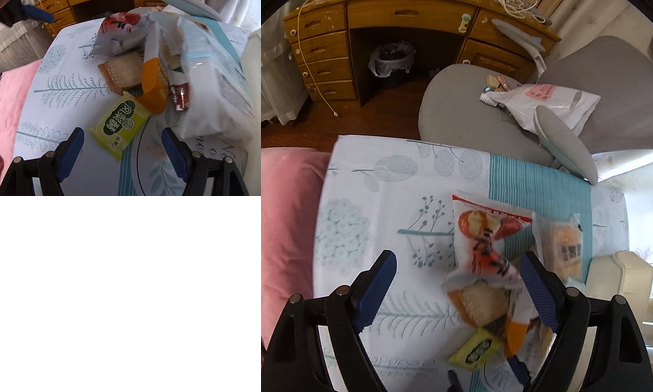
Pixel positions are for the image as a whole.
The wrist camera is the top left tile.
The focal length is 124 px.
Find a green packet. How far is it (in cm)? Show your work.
Position in the image: (120, 122)
Endpoints: (107, 112), (134, 137)
Apparent span = √((134 − 107)² + (137 − 112)²) = 37 px
Actual span ≈ 4.0 cm
Distance = focal length × actual span ÷ apparent span = 124 × 4.0 ÷ 37 = 13.4 cm
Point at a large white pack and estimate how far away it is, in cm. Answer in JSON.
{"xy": [213, 81], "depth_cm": 6.7}
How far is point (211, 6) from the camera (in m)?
0.278
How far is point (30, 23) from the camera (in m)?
0.766
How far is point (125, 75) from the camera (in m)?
0.162
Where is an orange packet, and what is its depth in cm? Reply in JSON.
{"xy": [154, 86], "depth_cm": 10.6}
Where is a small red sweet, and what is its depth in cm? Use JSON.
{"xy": [181, 95], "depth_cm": 13.3}
